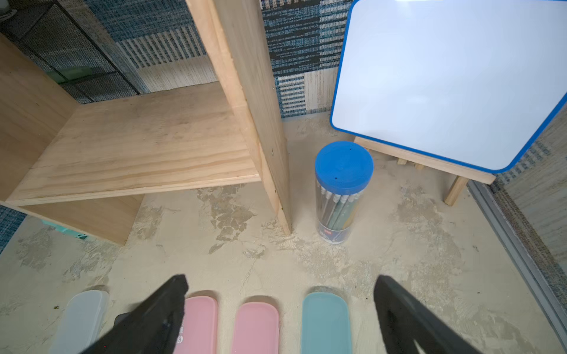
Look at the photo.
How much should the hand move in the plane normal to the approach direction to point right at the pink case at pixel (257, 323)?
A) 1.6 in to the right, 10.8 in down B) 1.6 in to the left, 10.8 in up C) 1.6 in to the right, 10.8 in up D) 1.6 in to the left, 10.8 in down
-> D
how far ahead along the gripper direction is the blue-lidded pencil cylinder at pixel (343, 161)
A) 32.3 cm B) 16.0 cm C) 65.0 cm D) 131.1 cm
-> B
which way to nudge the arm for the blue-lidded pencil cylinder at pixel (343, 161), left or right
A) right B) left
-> A
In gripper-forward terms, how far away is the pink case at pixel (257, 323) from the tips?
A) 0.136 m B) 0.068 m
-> A
